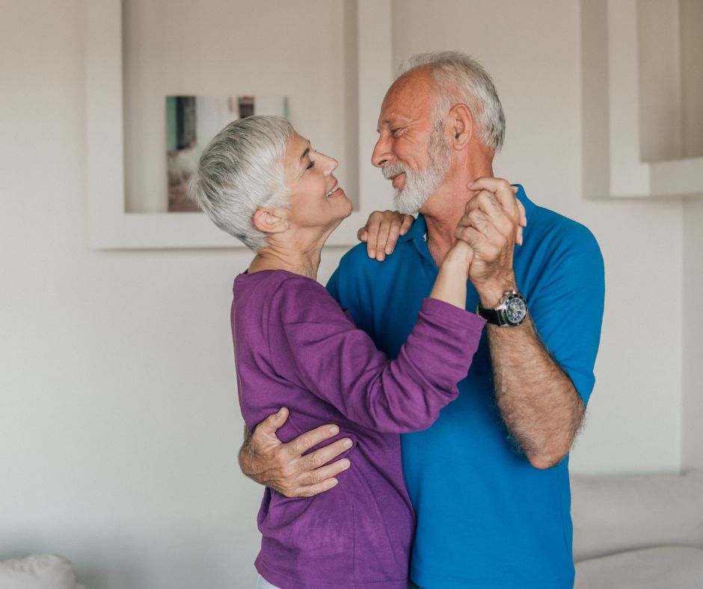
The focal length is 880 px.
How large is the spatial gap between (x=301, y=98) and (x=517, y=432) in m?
1.88

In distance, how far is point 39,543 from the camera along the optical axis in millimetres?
2840

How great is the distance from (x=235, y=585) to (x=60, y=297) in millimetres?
1125

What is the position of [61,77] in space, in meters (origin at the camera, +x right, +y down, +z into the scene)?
(-0.92, -0.69, 2.79)

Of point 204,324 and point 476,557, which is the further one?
point 204,324

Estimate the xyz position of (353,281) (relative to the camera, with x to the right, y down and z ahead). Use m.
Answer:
(0.00, -0.03, 1.85)

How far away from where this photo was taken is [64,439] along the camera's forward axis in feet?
9.33

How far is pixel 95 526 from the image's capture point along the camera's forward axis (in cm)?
287

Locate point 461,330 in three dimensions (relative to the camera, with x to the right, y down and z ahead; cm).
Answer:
(15, 5, 119)

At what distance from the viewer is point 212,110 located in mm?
2914

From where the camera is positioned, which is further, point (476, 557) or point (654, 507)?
point (654, 507)

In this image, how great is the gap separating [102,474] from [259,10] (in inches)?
64.0

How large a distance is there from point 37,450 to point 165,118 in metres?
1.16

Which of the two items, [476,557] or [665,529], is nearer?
[476,557]

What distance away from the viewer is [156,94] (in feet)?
9.62

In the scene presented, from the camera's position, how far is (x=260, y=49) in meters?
2.96

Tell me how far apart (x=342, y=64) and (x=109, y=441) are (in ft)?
4.88

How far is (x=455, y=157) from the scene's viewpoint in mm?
1717

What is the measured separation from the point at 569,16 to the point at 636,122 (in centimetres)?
50

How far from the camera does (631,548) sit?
9.58ft

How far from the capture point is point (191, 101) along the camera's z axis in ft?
9.56
